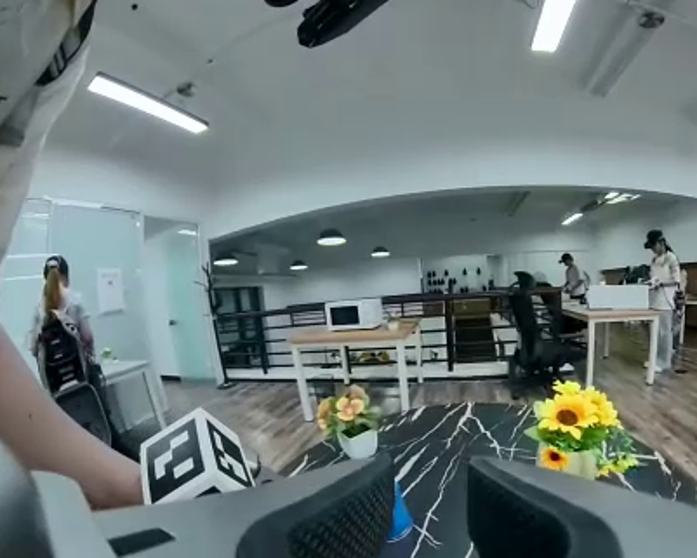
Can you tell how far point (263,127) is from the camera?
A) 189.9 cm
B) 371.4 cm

B

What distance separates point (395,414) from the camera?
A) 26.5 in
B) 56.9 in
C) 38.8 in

A

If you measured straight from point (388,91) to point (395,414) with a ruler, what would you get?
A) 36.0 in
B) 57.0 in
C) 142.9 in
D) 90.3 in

C

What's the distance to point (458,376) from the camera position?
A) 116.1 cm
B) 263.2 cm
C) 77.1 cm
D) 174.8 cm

B

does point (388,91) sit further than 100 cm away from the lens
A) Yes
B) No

A

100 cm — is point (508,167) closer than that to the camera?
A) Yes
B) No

B

